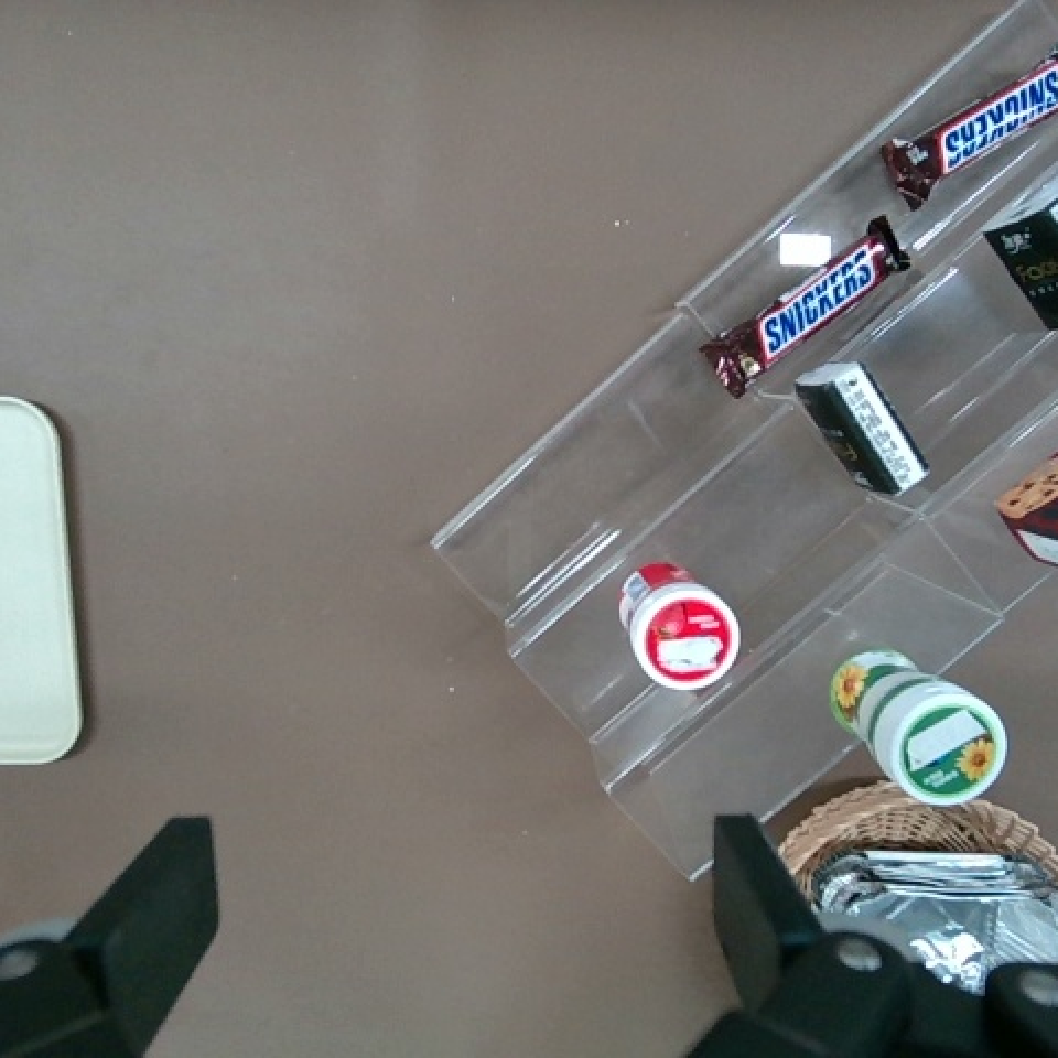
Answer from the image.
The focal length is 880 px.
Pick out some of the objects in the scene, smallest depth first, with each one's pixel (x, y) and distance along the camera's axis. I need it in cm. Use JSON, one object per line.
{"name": "white green-lidded jar", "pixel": [942, 743], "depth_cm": 37.6}
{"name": "white red-lidded jar", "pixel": [682, 633], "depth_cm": 40.5}
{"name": "small black box", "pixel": [858, 424], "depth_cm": 42.7}
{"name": "brown chocolate bar", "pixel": [746, 351], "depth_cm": 51.2}

